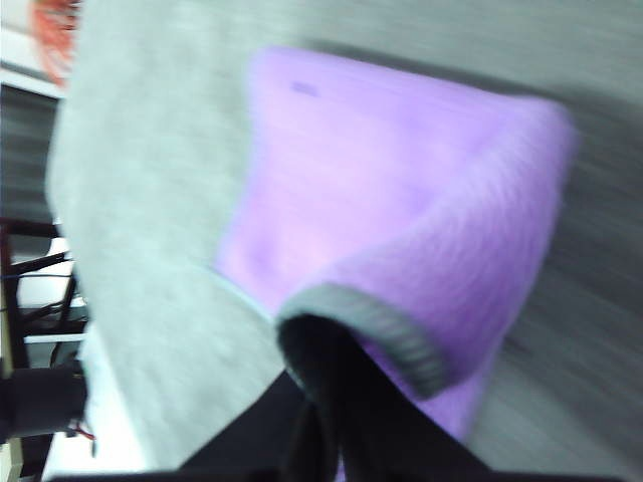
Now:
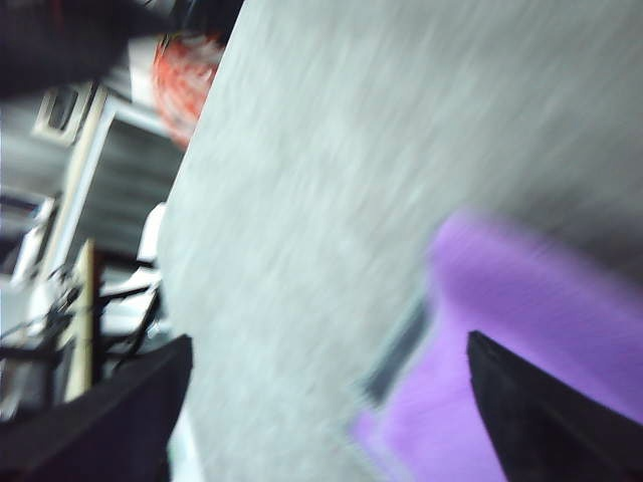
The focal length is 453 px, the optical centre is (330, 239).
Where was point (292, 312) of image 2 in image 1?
[174, 193]
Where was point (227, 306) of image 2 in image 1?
[119, 214]
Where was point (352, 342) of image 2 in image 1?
[223, 198]
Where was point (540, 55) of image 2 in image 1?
out of view
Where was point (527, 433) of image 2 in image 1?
on the gripper
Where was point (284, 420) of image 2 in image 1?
[176, 292]
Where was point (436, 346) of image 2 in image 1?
[277, 159]
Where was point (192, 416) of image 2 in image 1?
[101, 327]
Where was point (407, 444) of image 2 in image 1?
[265, 256]
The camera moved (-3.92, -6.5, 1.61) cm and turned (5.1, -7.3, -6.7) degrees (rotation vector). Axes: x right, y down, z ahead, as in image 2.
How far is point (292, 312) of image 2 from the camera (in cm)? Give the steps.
Same point in image 1: (174, 193)
Lens distortion: small
Corrected for the turn = (174, 193) rotated by (-5.1, 7.3, 6.7) degrees = (241, 220)
Disparity in y = 220 − 312 = -92 px
Pixels from centre = 220 − 239 = -19 px
Depth = (focal length × move down − pixels from centre × move ahead) / disparity = (453 × (-6.5) − (-19) × 1.61) / (-92) = (-2944.5 − (-30.59)) / (-92) = -2913.91 / (-92) = 31.7 cm
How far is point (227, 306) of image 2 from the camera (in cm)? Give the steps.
Same point in image 1: (119, 214)
Lens distortion: small
Corrected for the turn = (119, 214) rotated by (-5.1, 7.3, 6.7) degrees = (188, 235)
Disparity in y = 235 − 306 = -71 px
Pixels from centre = 235 − 239 = -4 px
Depth = (focal length × move down − pixels from centre × move ahead) / disparity = (453 × (-6.5) − (-4) × 1.61) / (-71) = (-2944.5 − (-6.44)) / (-71) = -2938.06 / (-71) = 41.4 cm
